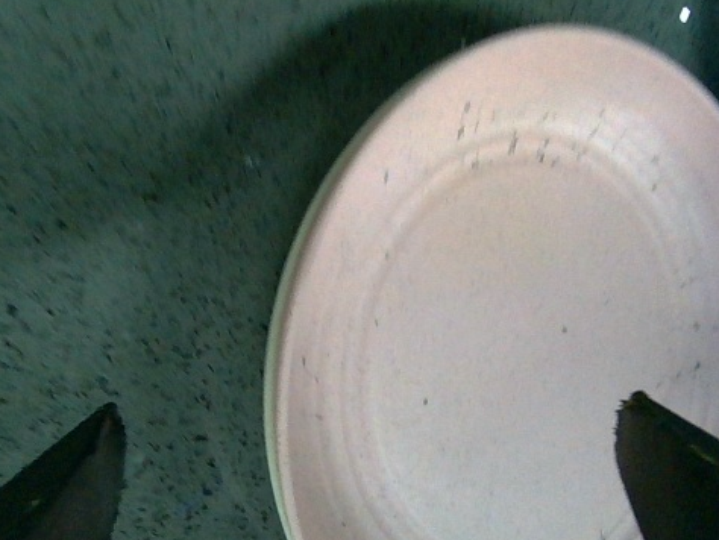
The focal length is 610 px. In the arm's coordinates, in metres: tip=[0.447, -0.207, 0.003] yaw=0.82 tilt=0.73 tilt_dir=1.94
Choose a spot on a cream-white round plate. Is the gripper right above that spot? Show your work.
Cream-white round plate: pixel (278, 375)
Going straight down, the gripper lands at: (262, 400)
Offset right in the picture ≈ 0.002 m
Offset up in the picture ≈ 0.006 m
Picture right, in the arm's axes = (cos(yaw), sin(yaw)) = (cos(0.82), sin(0.82)) = (0.682, 0.731)
Picture up, in the arm's axes = (-sin(yaw), cos(yaw)) = (-0.731, 0.682)
Move = offset right · picture right + offset up · picture up = 0.002 · (0.682, 0.731) + 0.006 · (-0.731, 0.682) = (-0.003, 0.006) m
New position = tip + move = (0.447, -0.207) + (-0.003, 0.006) = (0.444, -0.201) m
Distance to move = √((-0.003)² + 0.006²) = 0.007 m
Lined up (within 0.02 m)? 0.007 < 0.02, so yes
